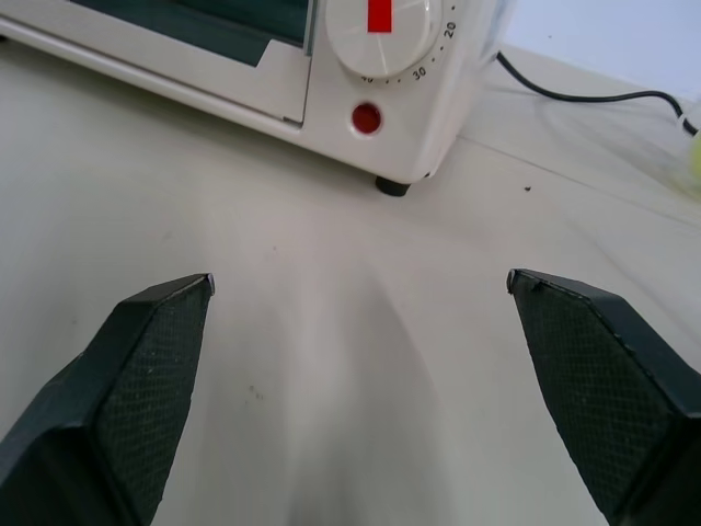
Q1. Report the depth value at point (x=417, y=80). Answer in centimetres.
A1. 17.1 centimetres

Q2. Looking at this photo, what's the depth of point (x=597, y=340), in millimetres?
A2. 71 millimetres

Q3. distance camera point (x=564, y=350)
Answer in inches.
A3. 3.1 inches

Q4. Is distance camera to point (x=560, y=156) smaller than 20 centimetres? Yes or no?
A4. No

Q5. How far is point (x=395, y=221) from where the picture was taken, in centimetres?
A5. 20.9 centimetres

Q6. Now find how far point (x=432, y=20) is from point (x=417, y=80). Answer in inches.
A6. 0.9 inches

